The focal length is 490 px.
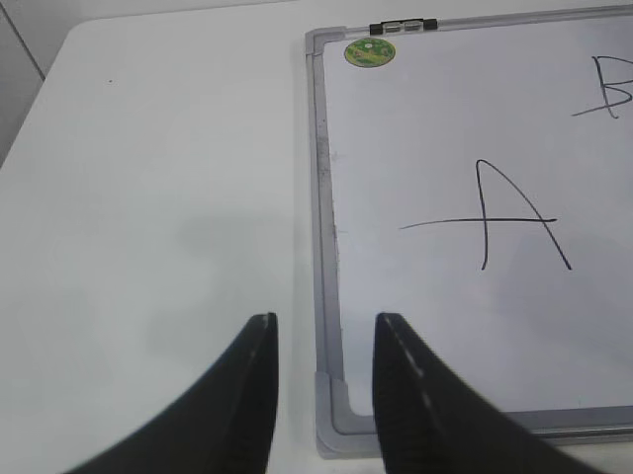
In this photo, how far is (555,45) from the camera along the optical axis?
20.29 inches

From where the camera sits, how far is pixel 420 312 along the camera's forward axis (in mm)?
337

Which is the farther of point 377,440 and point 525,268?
point 525,268

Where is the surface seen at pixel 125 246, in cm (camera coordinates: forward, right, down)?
(39.4, -15.4, 2.1)

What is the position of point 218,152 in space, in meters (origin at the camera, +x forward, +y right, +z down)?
(0.455, -0.092, -0.064)

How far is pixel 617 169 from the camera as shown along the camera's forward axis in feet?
1.329

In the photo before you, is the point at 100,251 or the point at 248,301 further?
the point at 100,251

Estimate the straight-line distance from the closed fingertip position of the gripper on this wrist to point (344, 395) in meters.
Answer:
0.201

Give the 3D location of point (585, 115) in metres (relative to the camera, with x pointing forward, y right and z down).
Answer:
(0.447, 0.244, -0.097)

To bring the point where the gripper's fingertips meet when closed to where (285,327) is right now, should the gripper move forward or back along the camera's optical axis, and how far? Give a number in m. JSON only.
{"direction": "forward", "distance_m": 0.218}

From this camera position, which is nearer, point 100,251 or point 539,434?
point 539,434

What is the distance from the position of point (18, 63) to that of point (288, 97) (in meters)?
0.417

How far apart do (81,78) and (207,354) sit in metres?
0.381

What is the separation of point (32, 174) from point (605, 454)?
497 millimetres

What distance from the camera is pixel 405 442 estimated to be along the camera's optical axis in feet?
0.285

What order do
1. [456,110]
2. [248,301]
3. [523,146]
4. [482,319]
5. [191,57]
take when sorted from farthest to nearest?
[191,57], [456,110], [523,146], [248,301], [482,319]

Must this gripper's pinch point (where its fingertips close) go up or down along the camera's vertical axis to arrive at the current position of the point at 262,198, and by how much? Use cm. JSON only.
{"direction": "up", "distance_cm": 5.0}

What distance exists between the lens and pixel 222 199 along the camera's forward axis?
41.6 centimetres

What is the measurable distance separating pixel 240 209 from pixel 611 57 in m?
0.404

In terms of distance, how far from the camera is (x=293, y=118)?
477 millimetres

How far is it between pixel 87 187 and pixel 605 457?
437 mm

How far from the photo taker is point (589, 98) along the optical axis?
1.511ft

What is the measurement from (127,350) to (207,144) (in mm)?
207

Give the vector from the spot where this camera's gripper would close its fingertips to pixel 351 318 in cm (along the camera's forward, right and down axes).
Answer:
(21.7, 2.2, 3.6)

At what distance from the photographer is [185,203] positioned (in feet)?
1.371

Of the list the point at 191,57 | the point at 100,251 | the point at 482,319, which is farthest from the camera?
the point at 191,57

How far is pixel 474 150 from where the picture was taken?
0.429 m
